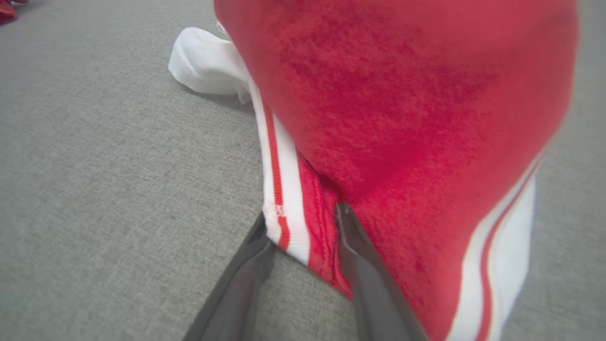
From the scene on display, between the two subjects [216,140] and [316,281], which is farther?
[216,140]

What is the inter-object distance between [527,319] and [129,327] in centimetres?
13.3

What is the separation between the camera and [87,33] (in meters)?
0.213

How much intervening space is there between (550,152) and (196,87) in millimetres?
200

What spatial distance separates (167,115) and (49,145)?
0.065 m

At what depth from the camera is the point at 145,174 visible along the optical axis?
0.357 ft

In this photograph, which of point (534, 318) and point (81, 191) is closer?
point (534, 318)

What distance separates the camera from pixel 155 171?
11.0 centimetres

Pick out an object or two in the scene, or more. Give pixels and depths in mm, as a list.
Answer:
- garment (403,95): 80 mm

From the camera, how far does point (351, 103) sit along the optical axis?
0.076m

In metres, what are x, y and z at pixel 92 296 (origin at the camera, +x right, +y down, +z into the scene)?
(-0.075, 0.045, 0.081)

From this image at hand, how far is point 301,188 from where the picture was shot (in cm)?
8.9

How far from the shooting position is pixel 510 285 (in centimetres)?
7.6

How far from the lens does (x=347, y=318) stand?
0.248 feet

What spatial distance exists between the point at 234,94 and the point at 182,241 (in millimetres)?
90

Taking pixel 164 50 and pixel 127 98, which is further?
pixel 164 50

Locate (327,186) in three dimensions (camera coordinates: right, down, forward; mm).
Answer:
(10, 6, 92)

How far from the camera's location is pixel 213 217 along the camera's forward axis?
0.096m
